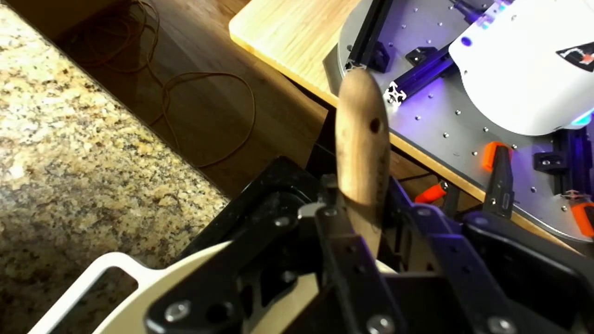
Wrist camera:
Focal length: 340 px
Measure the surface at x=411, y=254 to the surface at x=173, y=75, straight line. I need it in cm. 148 cm
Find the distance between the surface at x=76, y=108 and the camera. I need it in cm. 41 cm
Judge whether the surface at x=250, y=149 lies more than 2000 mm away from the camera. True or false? false
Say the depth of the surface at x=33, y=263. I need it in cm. 34 cm
